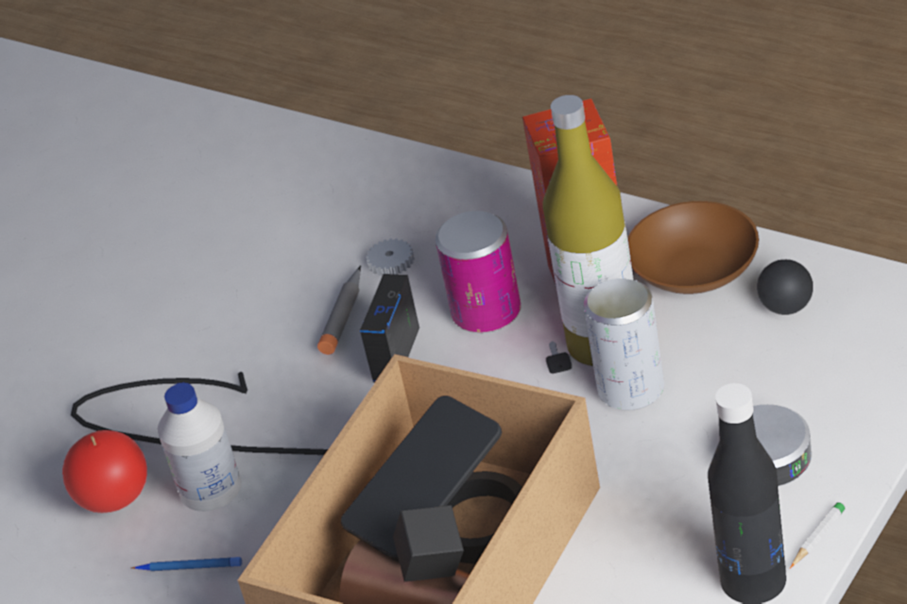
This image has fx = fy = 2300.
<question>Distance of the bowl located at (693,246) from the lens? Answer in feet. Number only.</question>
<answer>7.9</answer>
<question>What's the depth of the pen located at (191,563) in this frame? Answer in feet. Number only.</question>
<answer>7.2</answer>
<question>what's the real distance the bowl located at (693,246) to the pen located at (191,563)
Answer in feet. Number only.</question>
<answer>2.1</answer>
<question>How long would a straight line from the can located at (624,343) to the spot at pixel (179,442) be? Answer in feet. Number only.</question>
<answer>1.4</answer>
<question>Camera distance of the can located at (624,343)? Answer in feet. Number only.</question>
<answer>7.2</answer>
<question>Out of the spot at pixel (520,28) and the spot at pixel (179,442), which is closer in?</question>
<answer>spot at pixel (179,442)</answer>
